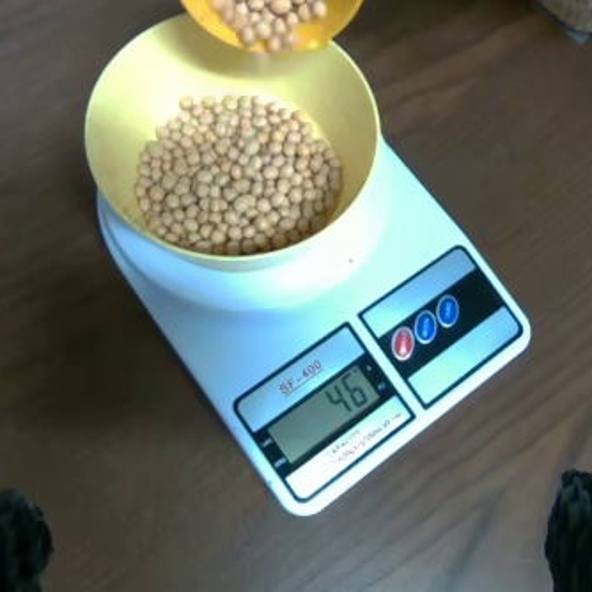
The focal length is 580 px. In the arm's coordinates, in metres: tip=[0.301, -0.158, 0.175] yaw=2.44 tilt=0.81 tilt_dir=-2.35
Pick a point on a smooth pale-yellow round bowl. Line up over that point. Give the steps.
Smooth pale-yellow round bowl: pixel (176, 64)
Going straight down, the gripper lands at: (264, 526)
Gap right in the image: about -0.046 m
Gap up in the image: about 0.195 m
Image right, in the arm's axes = (cos(yaw), sin(yaw)) = (cos(2.44), sin(2.44)) = (-0.764, 0.645)
Image up, in the arm's axes = (-sin(yaw), cos(yaw)) = (-0.645, -0.764)
Move = gap right * image right + gap up * image up = -0.046 * (-0.764, 0.645) + 0.195 * (-0.645, -0.764) = (-0.091, -0.179) m
Target = tip + move = (0.301, -0.158) + (-0.091, -0.179) = (0.210, -0.337) m
Distance to move = sqrt((-0.091)^2 + (-0.179)^2) = 0.201 m
Lined up already (within 0.02 m)? 0.201 >= 0.02, so no
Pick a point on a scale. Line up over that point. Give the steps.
Scale: pixel (337, 348)
Going straight down, the gripper lands at: (264, 526)
Gap right in the image: about 0.032 m
Gap up in the image: about 0.080 m
Image right, in the arm's axes = (cos(yaw), sin(yaw)) = (cos(2.44), sin(2.44)) = (-0.764, 0.645)
Image up, in the arm's axes = (-sin(yaw), cos(yaw)) = (-0.645, -0.764)
Move = gap right * image right + gap up * image up = 0.032 * (-0.764, 0.645) + 0.080 * (-0.645, -0.764) = (-0.076, -0.040) m
Target = tip + move = (0.301, -0.158) + (-0.076, -0.040) = (0.225, -0.198) m
Distance to move = sqrt((-0.076)^2 + (-0.040)^2) = 0.086 m
Lined up already (within 0.02 m)? 0.086 >= 0.02, so no
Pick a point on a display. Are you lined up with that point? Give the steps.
Display: pixel (346, 397)
Going straight down, the gripper lands at: (264, 526)
Gap right in the image: about 0.036 m
Gap up in the image: about 0.057 m
Image right, in the arm's axes = (cos(yaw), sin(yaw)) = (cos(2.44), sin(2.44)) = (-0.764, 0.645)
Image up, in the arm's axes = (-sin(yaw), cos(yaw)) = (-0.645, -0.764)
Move = gap right * image right + gap up * image up = 0.036 * (-0.764, 0.645) + 0.057 * (-0.645, -0.764) = (-0.064, -0.020) m
Target = tip + move = (0.301, -0.158) + (-0.064, -0.020) = (0.237, -0.178) m
Distance to move = sqrt((-0.064)^2 + (-0.020)^2) = 0.067 m
Lined up (within 0.02 m)? 0.067 >= 0.02, so no
